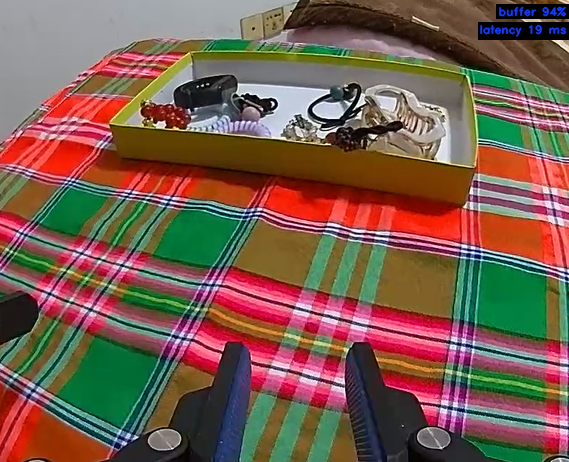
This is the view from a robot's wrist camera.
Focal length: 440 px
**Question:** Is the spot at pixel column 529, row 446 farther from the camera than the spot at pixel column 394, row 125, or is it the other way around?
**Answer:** The spot at pixel column 394, row 125

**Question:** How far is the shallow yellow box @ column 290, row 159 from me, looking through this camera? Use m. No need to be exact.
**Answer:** About 0.29 metres

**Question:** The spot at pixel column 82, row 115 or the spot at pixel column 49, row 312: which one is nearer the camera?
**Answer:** The spot at pixel column 49, row 312

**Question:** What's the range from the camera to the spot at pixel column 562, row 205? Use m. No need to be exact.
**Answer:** About 0.27 metres

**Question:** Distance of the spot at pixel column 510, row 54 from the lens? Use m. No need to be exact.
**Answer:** About 0.52 metres

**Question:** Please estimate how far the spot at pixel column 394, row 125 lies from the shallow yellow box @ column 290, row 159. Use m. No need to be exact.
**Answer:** About 0.07 metres

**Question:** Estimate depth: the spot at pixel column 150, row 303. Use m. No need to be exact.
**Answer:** About 0.24 metres

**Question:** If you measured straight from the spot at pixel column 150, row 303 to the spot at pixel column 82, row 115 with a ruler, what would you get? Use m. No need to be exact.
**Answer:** About 0.27 metres

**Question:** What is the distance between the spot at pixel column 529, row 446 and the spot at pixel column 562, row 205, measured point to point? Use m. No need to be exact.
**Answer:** About 0.19 metres

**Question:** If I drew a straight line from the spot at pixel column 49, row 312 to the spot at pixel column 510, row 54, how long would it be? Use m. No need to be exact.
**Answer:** About 0.62 metres

